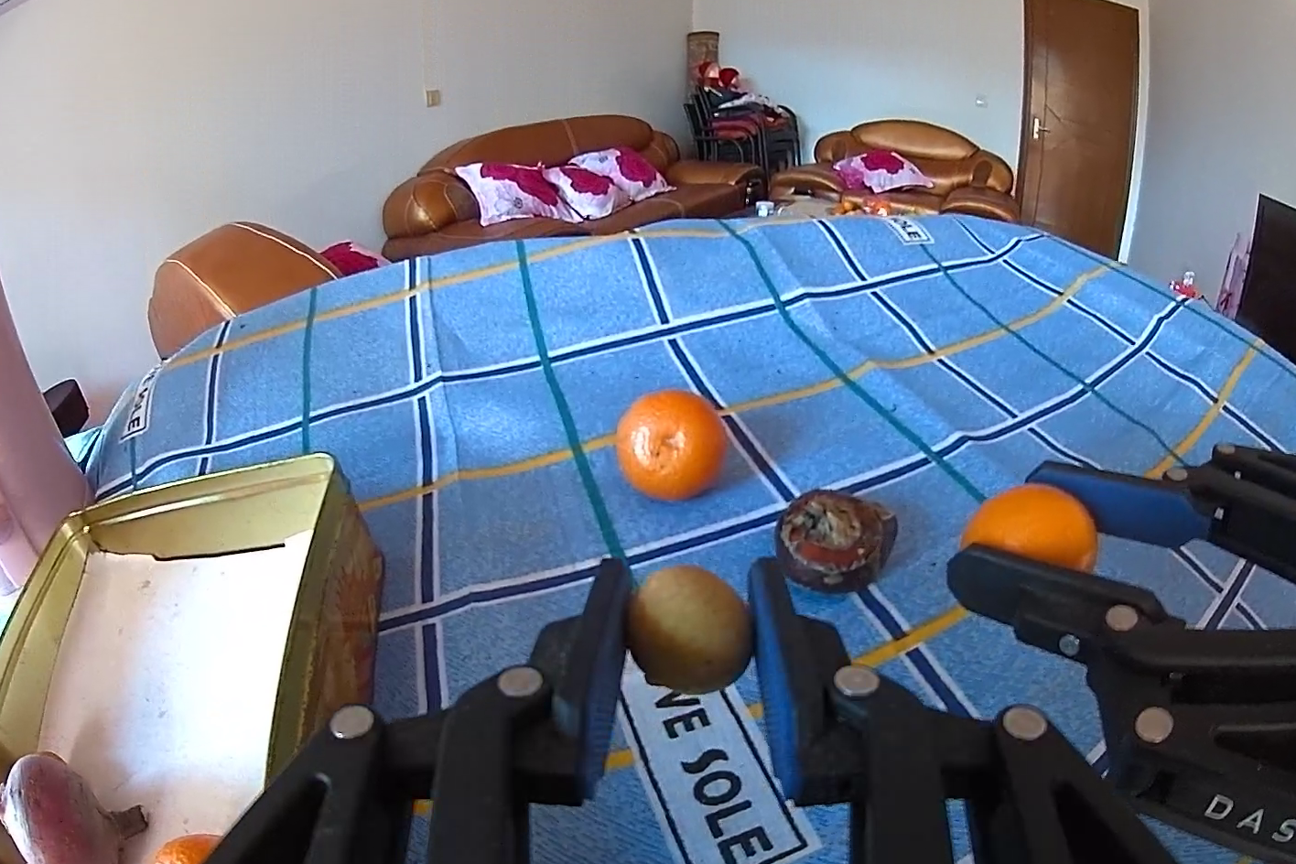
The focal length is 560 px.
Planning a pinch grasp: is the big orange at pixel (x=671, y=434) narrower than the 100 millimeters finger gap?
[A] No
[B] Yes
B
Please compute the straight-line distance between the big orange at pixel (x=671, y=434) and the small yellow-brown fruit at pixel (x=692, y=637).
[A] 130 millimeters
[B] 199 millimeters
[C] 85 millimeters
A
